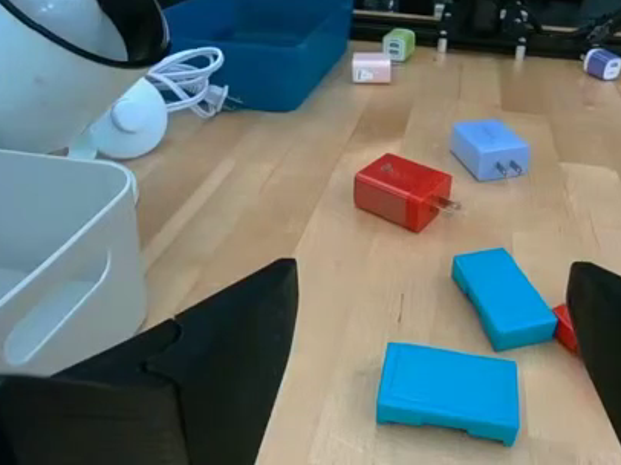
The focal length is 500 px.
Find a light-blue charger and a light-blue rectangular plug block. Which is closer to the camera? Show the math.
Light-blue charger: pixel (491, 150), depth: about 39.3 cm
Light-blue rectangular plug block: pixel (450, 389), depth: about 22.4 cm
Compare the depths: 22.4 < 39.3
Closer to the camera: light-blue rectangular plug block
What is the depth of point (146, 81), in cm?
40.8
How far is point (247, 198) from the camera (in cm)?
37.1
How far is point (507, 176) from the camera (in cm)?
40.8
